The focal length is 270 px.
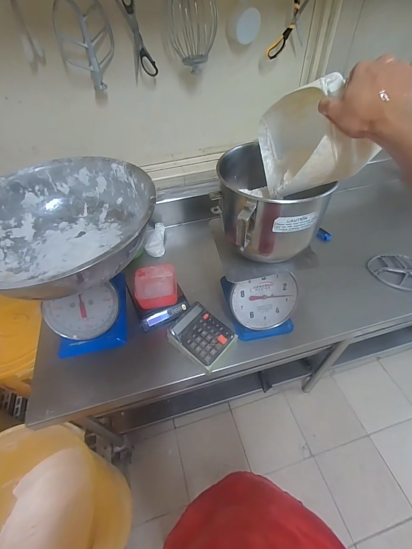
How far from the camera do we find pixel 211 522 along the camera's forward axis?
0.516m

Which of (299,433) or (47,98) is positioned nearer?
(47,98)

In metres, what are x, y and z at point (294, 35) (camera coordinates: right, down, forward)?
(0.277, -0.756, 0.813)

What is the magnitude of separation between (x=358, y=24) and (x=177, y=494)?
192.3 centimetres

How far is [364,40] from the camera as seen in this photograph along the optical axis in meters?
0.837

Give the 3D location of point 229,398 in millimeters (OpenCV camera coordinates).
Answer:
(118, 625, 1397)

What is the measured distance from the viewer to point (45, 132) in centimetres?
85.7

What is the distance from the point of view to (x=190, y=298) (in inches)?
34.71

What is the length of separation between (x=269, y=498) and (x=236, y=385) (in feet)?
3.008

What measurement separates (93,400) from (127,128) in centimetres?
86.8

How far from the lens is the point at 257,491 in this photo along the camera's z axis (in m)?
0.521

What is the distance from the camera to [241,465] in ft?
4.250

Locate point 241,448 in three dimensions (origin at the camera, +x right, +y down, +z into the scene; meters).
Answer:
(0.169, 0.821, 1.317)

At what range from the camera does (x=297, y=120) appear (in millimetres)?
500

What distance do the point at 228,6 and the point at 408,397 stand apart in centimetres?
182.7

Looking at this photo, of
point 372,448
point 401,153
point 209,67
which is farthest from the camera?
point 372,448

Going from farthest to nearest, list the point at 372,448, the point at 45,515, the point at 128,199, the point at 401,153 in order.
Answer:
the point at 372,448 → the point at 45,515 → the point at 128,199 → the point at 401,153

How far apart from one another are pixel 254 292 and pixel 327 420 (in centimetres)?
99.3

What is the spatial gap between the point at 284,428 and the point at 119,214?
126.8 centimetres

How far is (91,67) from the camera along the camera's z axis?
716 millimetres

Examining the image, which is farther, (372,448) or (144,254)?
(372,448)

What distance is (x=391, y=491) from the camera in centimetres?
118.1

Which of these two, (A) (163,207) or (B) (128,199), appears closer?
(B) (128,199)
